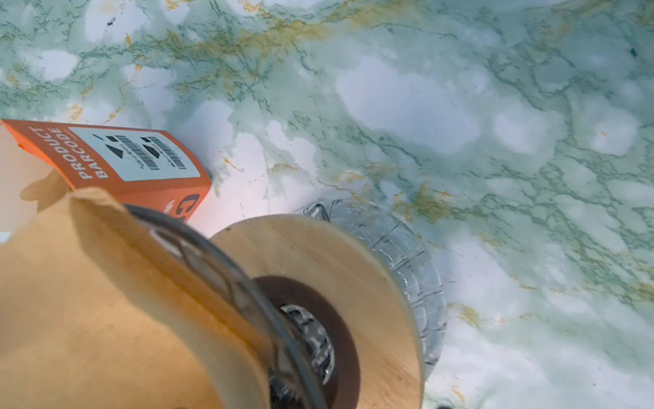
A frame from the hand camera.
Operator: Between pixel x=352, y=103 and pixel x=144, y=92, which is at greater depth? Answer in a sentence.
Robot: In this photo, of pixel x=352, y=103 and pixel x=144, y=92, the more distant one is pixel x=144, y=92.
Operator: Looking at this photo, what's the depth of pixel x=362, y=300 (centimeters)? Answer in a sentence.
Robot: Measured from the camera, pixel x=362, y=300 is 13.7 cm away.
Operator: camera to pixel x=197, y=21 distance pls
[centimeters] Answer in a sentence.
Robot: The range from the camera to pixel x=197, y=21 is 27.8 cm.
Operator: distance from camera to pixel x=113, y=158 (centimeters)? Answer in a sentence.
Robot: From the lens, pixel x=113, y=158 is about 20.4 cm away.
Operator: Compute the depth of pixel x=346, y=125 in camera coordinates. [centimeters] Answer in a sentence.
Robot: Along the camera's viewing axis, pixel x=346, y=125 is 24.7 cm out.
